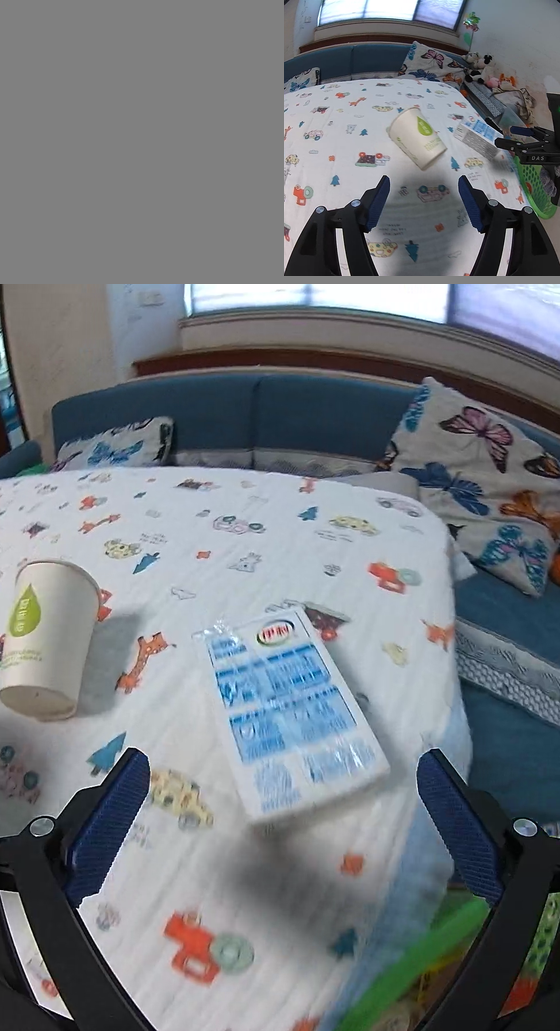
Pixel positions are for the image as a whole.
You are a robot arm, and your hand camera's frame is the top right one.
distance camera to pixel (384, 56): 93.3 cm
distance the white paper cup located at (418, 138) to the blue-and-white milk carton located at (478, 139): 14.2 cm
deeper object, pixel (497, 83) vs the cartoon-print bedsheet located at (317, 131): pixel (497, 83)
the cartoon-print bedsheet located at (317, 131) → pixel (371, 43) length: 109.1 cm
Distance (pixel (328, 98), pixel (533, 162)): 48.1 cm
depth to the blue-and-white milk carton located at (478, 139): 25.6 cm
